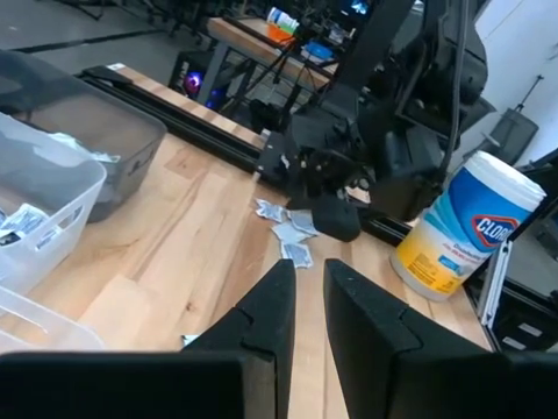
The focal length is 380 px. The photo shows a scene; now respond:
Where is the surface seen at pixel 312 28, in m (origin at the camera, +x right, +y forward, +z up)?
(0.166, 1.907, 0.915)

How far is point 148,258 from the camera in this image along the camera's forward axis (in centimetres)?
37.8

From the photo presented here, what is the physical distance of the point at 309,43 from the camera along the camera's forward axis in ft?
6.27

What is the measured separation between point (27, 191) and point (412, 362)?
0.41m

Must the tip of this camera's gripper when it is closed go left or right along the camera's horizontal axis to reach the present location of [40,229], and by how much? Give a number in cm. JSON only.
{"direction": "left", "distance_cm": 16.8}

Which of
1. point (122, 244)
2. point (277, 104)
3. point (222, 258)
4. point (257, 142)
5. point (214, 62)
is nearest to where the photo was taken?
point (122, 244)

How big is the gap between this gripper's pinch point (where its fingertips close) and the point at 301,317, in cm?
31.8

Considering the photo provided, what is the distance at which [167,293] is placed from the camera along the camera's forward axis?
1.166ft

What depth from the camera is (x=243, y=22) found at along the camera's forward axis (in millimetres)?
2010

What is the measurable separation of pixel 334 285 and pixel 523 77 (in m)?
4.37

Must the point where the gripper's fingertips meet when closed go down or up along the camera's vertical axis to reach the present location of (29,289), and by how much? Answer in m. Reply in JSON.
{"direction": "down", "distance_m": 0.042}

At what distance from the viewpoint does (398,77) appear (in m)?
0.36

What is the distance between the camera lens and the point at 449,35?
351 millimetres

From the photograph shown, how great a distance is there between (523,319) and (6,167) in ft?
2.71

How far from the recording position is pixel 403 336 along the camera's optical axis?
0.205ft

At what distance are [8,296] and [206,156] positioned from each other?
1.418 feet

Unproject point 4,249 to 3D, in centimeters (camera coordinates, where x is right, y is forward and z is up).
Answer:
(-16.2, 21.9, -2.4)

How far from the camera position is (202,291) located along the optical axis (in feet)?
1.24

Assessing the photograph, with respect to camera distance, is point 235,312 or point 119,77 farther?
point 119,77

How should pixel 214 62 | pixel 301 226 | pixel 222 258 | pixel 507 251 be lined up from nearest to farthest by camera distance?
pixel 222 258, pixel 301 226, pixel 507 251, pixel 214 62

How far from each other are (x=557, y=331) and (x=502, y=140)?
11.234 ft

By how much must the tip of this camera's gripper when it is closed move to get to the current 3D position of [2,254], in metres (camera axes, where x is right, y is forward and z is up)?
(-0.174, 0.111, -0.007)

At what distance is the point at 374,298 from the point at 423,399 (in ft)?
0.10

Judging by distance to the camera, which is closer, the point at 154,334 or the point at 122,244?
the point at 154,334

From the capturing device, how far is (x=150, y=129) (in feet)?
1.50

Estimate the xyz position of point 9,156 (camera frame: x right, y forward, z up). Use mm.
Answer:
(-252, 347, 50)
